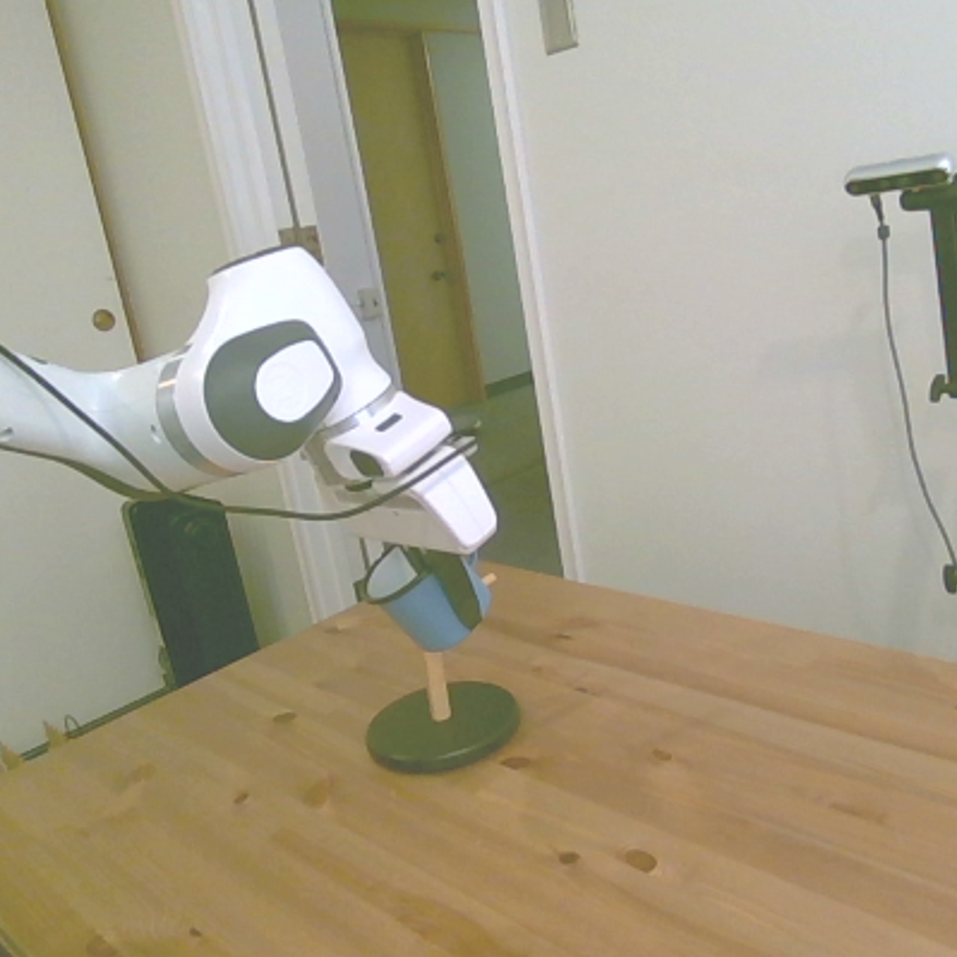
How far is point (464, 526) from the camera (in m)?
0.703
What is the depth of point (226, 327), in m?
0.636
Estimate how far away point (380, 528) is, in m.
0.800
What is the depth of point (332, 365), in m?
0.670
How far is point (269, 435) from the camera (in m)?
0.622
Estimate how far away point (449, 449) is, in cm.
71.0
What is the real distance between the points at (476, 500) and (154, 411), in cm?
22.7
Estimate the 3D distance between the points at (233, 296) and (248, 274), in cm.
1.9
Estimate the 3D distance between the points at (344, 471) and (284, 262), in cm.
15.9
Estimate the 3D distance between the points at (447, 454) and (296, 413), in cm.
11.8
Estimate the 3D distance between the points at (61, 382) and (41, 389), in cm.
1.7
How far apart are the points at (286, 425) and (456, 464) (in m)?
0.130
